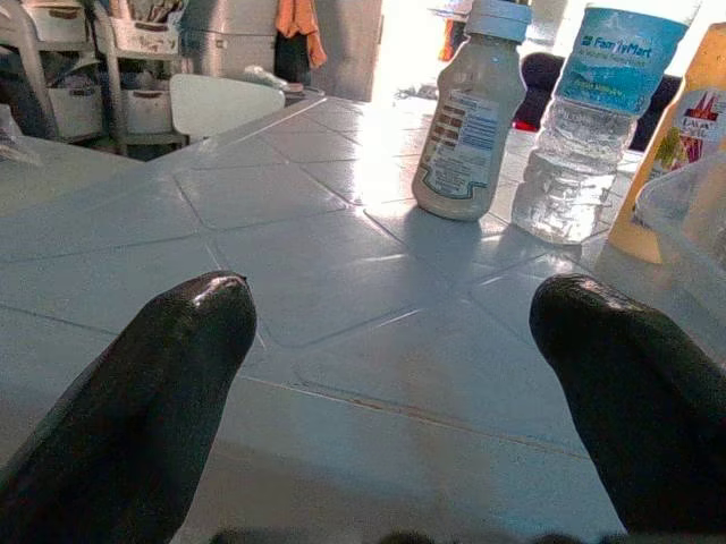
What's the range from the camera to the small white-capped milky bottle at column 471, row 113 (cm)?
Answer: Approximately 29.3 centimeters.
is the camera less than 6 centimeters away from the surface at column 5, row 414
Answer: Nope.
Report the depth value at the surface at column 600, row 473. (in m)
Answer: Approximately 0.080 meters.
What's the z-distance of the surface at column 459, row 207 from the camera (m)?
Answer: Approximately 0.319 meters.
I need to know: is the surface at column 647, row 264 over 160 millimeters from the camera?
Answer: Yep.
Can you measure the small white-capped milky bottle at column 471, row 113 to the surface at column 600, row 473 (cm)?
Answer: Approximately 25.4 centimeters.
